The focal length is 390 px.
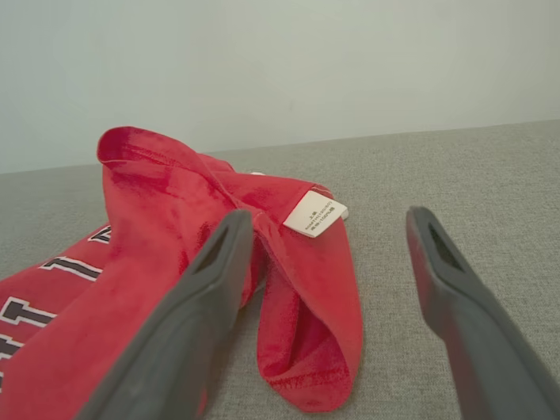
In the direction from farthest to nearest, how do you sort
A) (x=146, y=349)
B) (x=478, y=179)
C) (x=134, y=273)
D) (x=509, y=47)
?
(x=509, y=47), (x=478, y=179), (x=134, y=273), (x=146, y=349)

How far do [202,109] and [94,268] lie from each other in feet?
1.422

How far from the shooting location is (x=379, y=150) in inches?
15.63

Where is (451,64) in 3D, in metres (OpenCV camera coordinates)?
(0.244, -0.208, 0.519)

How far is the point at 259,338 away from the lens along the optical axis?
0.199 m

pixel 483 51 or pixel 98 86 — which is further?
pixel 98 86

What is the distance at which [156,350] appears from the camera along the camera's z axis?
73mm

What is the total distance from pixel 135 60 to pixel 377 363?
1.954 ft

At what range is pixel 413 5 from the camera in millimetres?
496

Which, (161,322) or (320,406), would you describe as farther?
(320,406)

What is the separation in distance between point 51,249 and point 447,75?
51.5 centimetres

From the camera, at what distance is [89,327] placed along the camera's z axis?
0.684 ft

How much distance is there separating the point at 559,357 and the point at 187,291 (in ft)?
0.600

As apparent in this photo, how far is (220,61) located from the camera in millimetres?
598

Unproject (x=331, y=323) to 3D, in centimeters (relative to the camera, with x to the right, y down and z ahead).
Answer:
(2.4, 5.2, 17.6)

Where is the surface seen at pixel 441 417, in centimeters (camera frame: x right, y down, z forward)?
(7.2, 9.4, 16.4)

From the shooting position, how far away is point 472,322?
71 mm

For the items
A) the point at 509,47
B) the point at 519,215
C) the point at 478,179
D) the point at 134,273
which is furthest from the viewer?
the point at 509,47

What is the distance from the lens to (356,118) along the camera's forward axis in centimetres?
59.1

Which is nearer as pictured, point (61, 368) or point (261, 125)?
point (61, 368)

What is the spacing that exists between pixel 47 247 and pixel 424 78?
19.42 inches

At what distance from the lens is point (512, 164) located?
12.53 inches

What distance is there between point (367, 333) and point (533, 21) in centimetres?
50.2
